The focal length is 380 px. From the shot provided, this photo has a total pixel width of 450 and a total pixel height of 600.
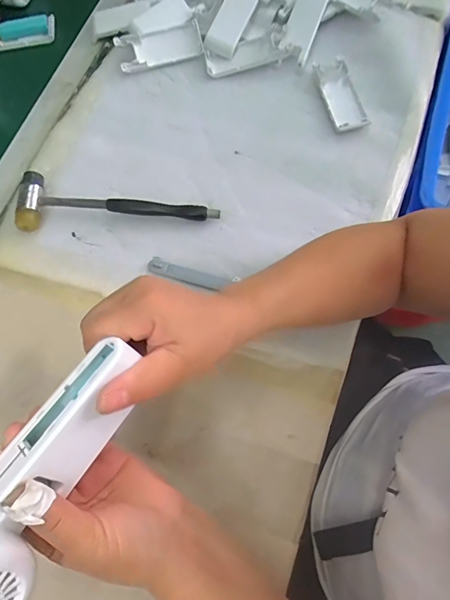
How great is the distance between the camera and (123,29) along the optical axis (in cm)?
48.4

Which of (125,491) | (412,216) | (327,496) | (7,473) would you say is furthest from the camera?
(327,496)

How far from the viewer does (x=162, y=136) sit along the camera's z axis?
44.4 centimetres

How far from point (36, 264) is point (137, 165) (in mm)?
157

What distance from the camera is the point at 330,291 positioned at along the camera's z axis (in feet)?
1.018

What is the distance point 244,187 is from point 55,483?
0.336 metres

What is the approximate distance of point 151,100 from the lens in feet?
1.506

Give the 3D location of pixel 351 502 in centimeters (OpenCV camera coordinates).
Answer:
(12.7, 20.4, 38.3)

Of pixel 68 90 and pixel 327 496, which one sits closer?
pixel 327 496

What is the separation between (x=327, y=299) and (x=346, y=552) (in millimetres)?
243

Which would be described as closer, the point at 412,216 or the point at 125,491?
the point at 125,491

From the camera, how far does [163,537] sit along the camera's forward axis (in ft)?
0.766

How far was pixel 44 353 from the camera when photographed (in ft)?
1.241

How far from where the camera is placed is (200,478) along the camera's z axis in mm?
348

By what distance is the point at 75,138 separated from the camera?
0.451 m

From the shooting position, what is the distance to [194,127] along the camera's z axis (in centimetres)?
44.9

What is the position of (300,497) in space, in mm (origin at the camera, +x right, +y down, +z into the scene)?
(67, 176, 338)

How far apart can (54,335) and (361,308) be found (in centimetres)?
29.7

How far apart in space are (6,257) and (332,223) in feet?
1.156

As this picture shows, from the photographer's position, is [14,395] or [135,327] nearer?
[135,327]

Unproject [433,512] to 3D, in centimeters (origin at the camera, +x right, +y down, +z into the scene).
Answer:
(13.4, 13.6, 24.3)

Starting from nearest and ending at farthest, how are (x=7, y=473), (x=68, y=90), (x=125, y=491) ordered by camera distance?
1. (x=7, y=473)
2. (x=125, y=491)
3. (x=68, y=90)

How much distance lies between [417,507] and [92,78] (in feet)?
1.815
